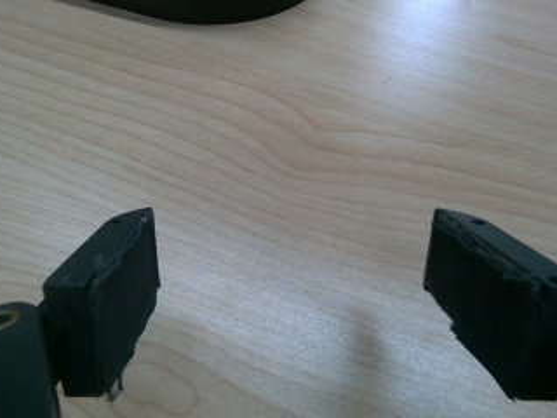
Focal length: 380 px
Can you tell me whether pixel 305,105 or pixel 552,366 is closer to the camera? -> pixel 552,366
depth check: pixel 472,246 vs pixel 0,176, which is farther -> pixel 0,176
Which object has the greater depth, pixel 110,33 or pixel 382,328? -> pixel 110,33
